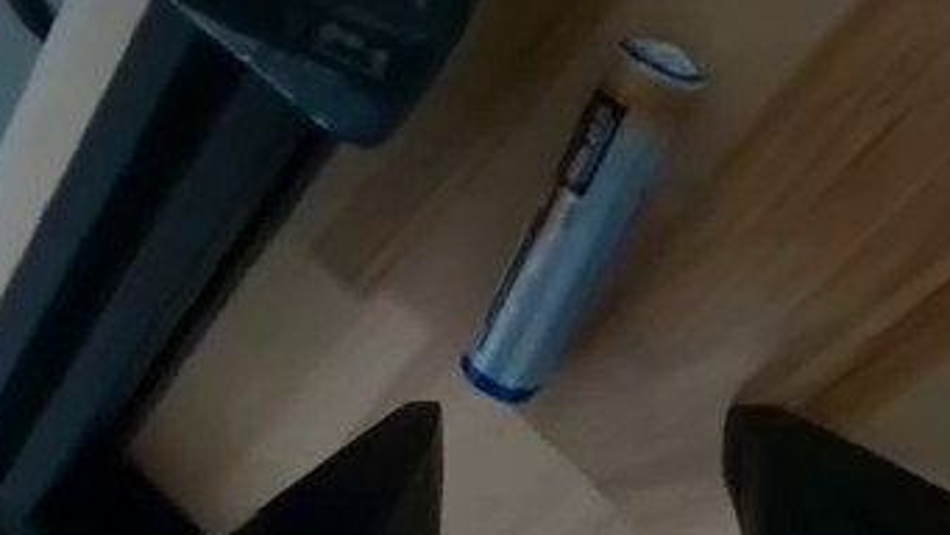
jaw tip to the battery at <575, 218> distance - 30 millimetres
